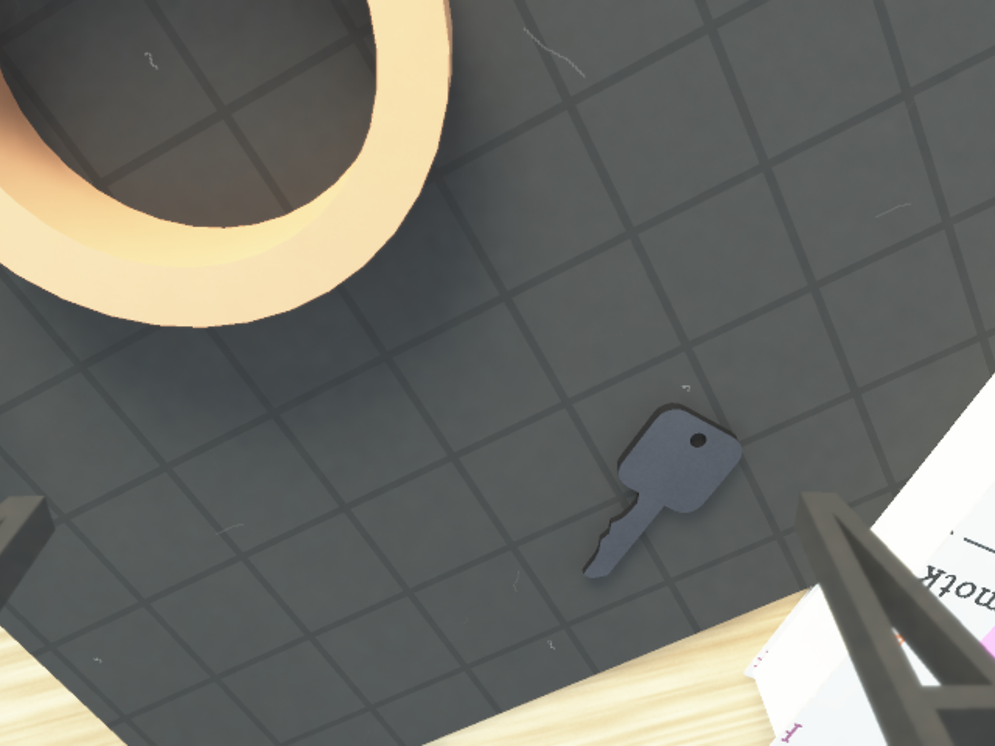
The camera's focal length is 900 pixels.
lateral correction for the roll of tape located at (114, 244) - Left
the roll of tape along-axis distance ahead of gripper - 81mm
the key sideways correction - 47mm to the right
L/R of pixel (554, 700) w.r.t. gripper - Right
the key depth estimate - 218mm
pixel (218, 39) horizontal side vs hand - Left
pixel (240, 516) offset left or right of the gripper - 58mm to the left
